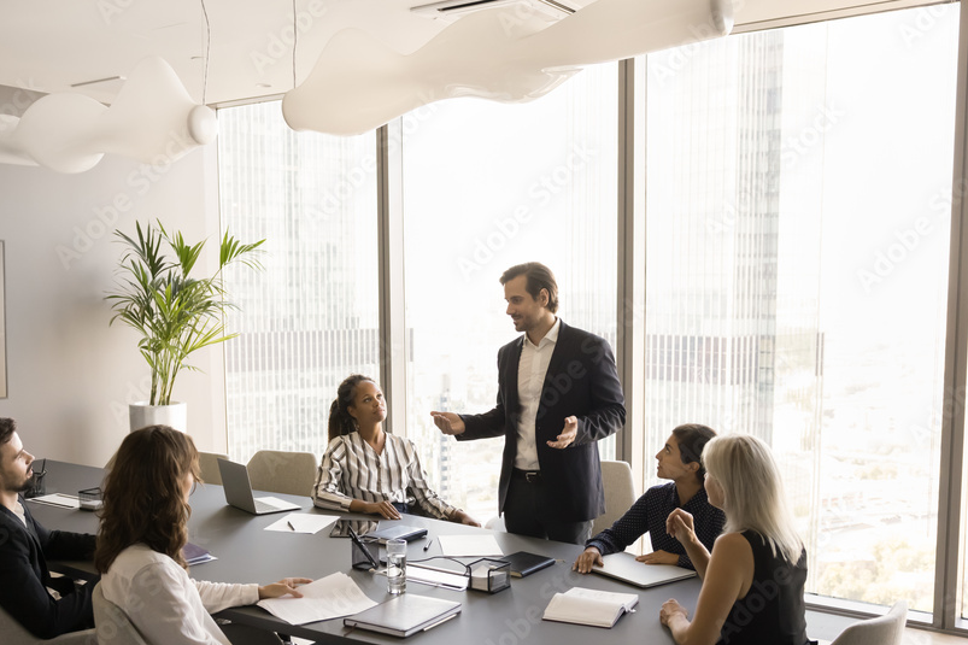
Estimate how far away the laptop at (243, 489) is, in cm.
399.0
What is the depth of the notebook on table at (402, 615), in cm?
259.2
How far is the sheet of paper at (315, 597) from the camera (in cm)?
274.2
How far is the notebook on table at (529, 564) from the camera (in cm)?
310.2
